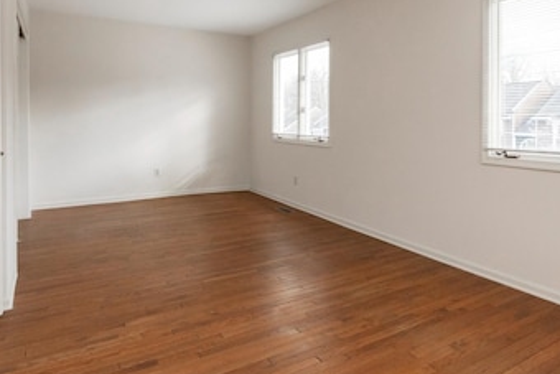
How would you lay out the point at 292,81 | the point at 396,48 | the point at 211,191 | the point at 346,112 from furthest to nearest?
1. the point at 211,191
2. the point at 292,81
3. the point at 346,112
4. the point at 396,48

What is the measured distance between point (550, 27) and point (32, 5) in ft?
19.3

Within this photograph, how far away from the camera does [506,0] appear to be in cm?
280

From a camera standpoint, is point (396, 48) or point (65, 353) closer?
point (65, 353)

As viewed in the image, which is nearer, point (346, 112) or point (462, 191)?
point (462, 191)

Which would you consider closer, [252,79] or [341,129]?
[341,129]

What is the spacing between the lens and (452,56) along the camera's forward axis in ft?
10.6

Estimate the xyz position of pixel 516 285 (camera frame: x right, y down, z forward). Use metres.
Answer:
(1.74, 0.71, 2.93)

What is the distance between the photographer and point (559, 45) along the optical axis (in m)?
2.50

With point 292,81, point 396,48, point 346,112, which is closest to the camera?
point 396,48

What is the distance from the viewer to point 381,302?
9.28ft

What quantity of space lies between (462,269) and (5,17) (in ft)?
12.5

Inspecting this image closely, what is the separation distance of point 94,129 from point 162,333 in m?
4.40

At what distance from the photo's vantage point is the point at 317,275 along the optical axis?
333cm

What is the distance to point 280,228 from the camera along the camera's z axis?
15.7 feet

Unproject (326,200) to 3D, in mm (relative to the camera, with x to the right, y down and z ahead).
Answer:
(628, 131, 5142)

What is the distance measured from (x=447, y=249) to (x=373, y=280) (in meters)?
0.80

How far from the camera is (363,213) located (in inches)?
177

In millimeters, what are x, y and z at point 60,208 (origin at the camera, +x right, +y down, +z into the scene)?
(-2881, 219, 6035)

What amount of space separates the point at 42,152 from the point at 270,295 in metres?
4.42

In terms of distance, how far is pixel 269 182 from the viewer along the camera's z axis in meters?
6.63

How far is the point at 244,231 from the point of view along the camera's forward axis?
15.4 ft

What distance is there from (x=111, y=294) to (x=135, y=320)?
0.51 metres
